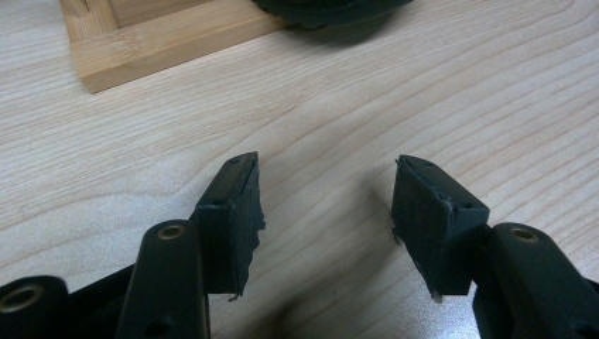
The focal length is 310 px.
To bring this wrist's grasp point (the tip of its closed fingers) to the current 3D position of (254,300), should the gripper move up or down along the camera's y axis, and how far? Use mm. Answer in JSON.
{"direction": "down", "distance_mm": 34}

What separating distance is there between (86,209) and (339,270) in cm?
9.2

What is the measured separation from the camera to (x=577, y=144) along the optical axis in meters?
0.12

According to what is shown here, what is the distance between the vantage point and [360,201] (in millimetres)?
112

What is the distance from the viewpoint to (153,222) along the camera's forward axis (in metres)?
0.11

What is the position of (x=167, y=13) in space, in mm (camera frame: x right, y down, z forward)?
(-63, -75, 145)

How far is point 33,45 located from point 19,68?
0.01 m

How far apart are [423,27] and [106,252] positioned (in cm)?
16.8

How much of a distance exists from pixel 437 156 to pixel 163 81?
120 mm

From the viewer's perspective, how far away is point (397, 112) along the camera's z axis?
129mm

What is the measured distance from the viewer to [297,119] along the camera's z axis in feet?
0.42

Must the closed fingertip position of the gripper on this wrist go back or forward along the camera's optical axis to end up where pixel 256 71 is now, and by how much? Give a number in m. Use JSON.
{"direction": "forward", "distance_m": 0.024}

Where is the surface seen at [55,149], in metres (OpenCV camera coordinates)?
(-0.096, -0.008, 0.119)

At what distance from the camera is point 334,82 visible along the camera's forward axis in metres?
0.14

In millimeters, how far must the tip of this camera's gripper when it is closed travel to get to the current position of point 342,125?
30

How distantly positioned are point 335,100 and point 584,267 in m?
0.10

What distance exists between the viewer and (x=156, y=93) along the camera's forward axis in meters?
0.13

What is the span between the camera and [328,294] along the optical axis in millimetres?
98

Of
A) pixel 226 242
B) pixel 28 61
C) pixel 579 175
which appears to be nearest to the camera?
pixel 226 242

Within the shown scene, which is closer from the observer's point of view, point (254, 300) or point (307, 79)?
point (254, 300)

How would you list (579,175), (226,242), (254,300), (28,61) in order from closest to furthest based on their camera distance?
(226,242), (254,300), (579,175), (28,61)

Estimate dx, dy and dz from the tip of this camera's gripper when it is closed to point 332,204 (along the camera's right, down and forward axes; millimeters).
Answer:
(2, 5, -2)

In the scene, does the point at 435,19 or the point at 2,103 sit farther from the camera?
the point at 435,19

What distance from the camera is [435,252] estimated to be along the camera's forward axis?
7.3cm

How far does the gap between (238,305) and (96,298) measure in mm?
44

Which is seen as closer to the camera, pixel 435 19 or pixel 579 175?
pixel 579 175

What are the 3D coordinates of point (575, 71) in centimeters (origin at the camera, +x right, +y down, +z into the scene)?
(12.7, -4.5, 14.0)
